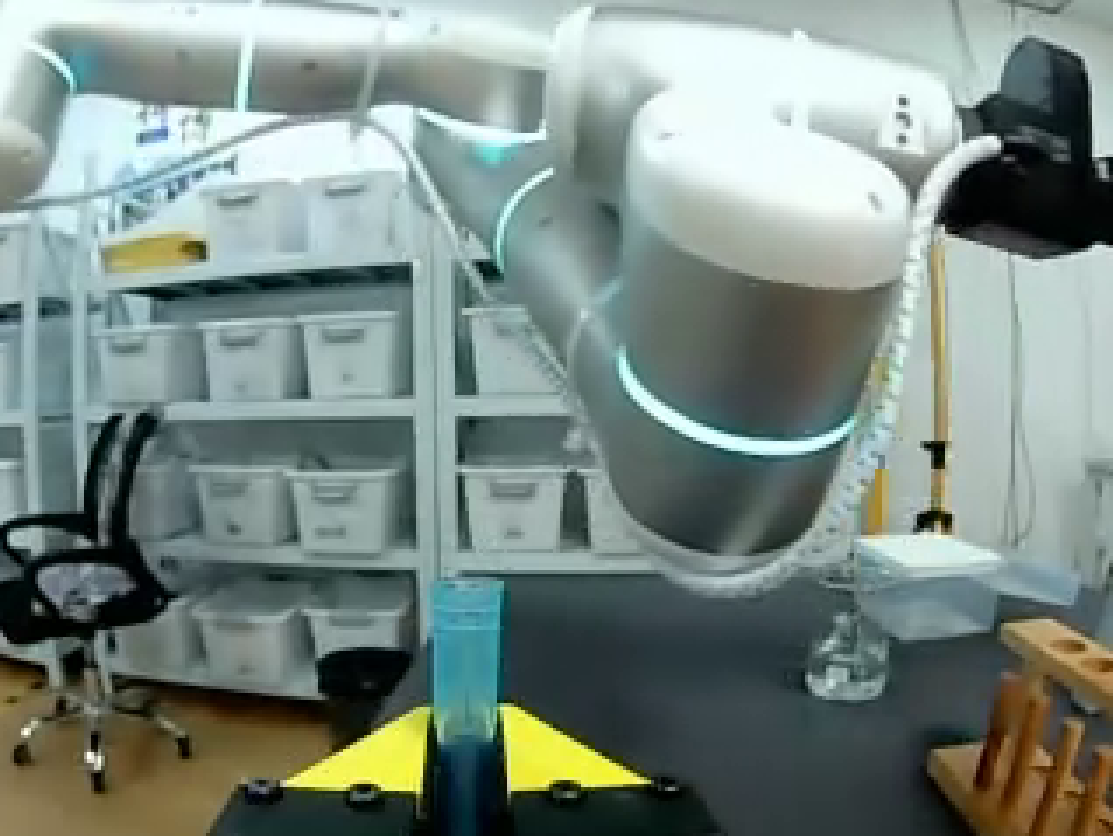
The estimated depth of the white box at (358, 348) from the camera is 200 centimetres.
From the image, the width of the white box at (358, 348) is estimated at 29 centimetres.
